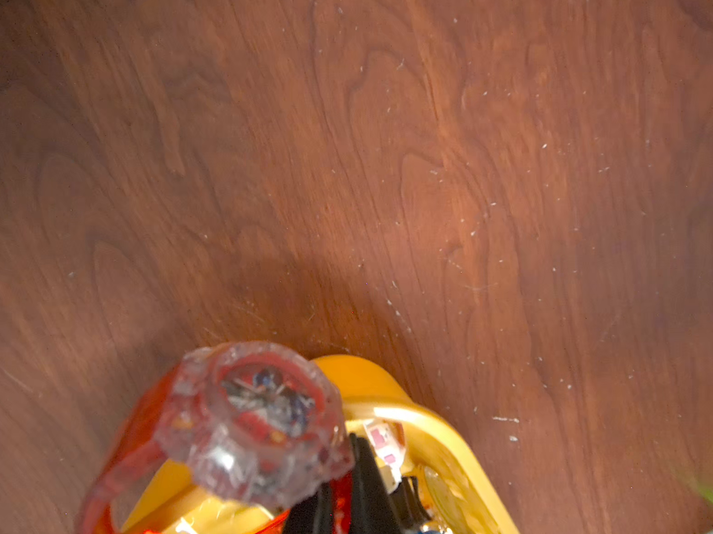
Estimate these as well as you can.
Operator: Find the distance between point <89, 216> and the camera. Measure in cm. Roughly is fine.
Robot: 13 centimeters.
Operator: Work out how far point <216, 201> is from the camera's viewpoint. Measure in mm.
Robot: 139 millimeters.
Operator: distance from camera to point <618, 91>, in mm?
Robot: 168 millimeters.
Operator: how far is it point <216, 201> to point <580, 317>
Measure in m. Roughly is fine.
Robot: 0.21 meters.
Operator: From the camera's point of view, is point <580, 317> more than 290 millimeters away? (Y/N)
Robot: N.
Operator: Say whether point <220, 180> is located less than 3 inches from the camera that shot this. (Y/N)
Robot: N.
